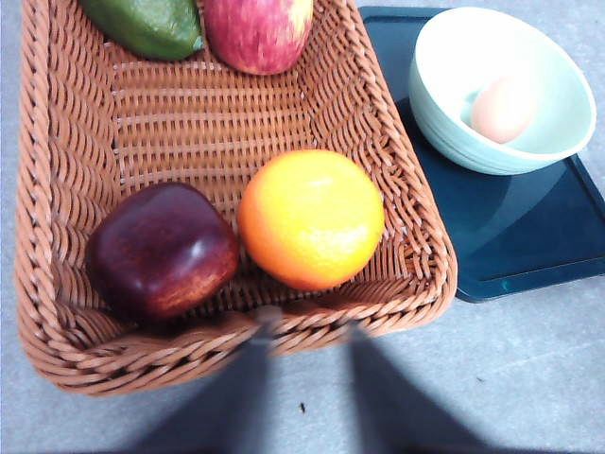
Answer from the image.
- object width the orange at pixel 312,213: 2.9 inches
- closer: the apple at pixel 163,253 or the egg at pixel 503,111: The apple
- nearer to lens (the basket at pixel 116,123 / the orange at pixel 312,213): The orange
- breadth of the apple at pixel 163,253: 2.4 inches
